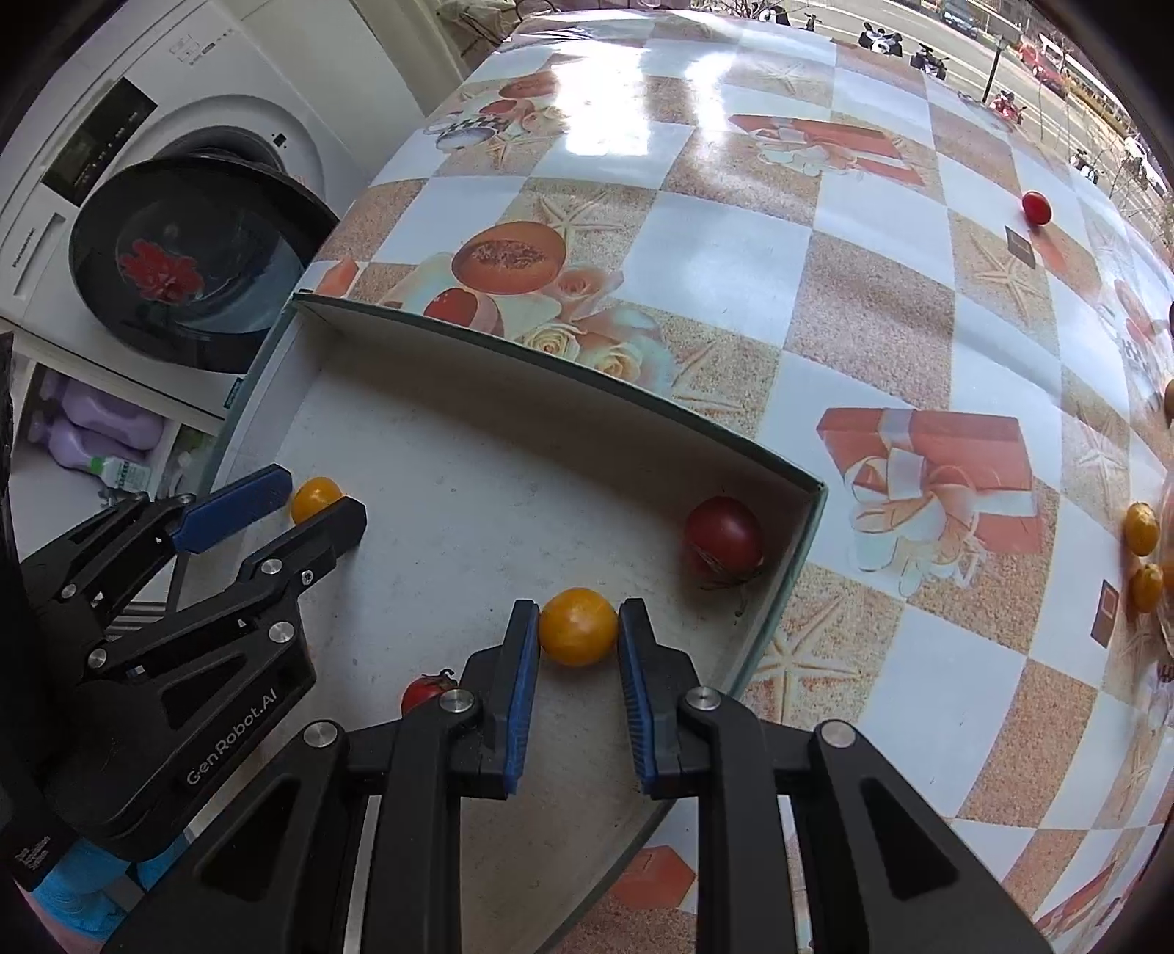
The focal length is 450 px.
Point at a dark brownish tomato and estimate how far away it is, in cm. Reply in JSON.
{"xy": [442, 677], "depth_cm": 12.5}
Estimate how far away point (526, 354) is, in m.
0.120
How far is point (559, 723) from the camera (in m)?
0.128
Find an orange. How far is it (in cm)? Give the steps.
Location: (577, 624)
Edge pixels: (550, 600), (605, 655)
Apparent span = sqrt((605 - 550)**2 + (655 - 600)**2) = 78 px
Real span ~ 2.1 cm
Depth = focal length * real span / apparent span = 450 * 2.1 / 78 = 12.1 cm
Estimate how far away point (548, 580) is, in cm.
13.7
